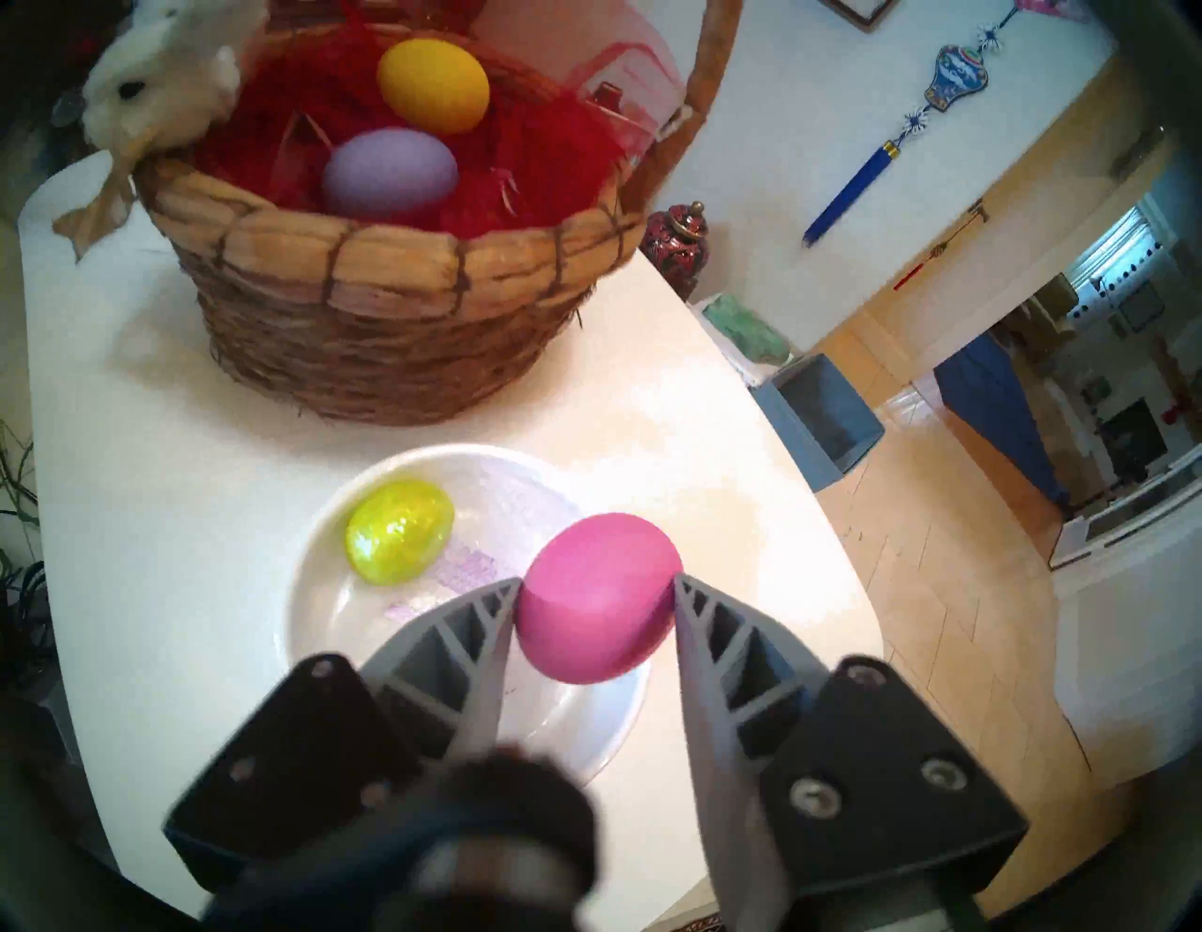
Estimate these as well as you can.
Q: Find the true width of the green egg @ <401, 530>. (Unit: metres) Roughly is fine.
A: About 0.04 metres.
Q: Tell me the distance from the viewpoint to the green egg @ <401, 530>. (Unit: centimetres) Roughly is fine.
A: About 16 centimetres.
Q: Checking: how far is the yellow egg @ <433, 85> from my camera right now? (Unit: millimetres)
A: About 170 millimetres.
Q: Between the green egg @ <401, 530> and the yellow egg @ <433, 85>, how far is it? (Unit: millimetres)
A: About 185 millimetres.
